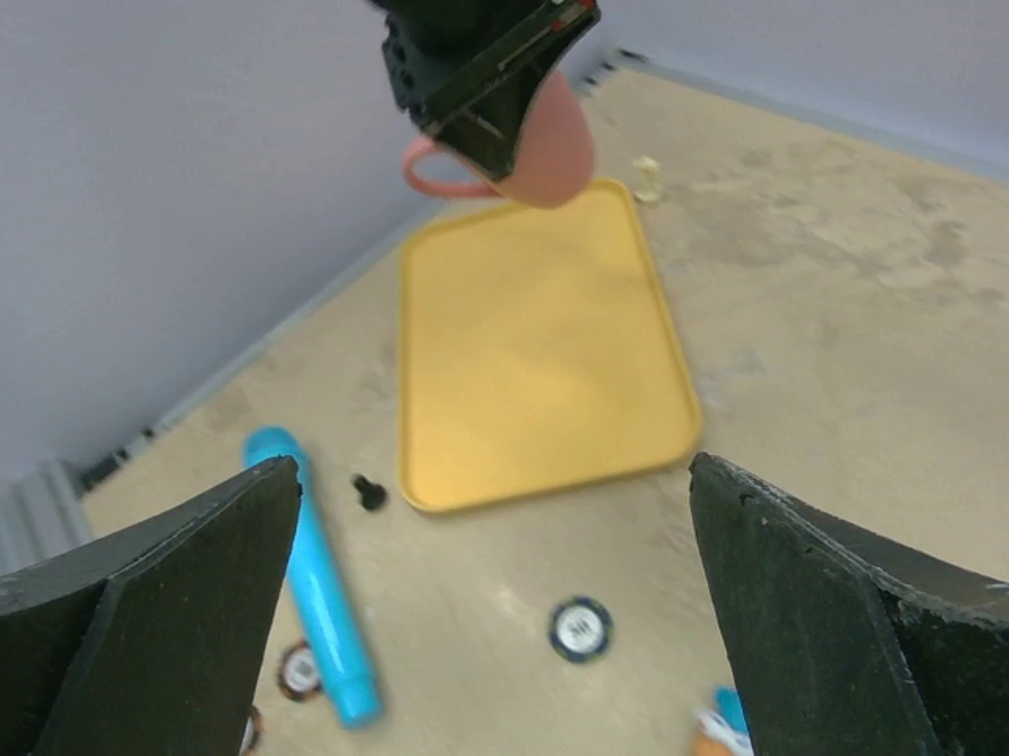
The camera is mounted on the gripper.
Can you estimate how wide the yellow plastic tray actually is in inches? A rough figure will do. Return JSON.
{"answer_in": 9}
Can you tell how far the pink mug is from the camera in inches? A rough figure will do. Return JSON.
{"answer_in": 16}
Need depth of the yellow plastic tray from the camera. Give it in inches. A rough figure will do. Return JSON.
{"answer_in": 20}
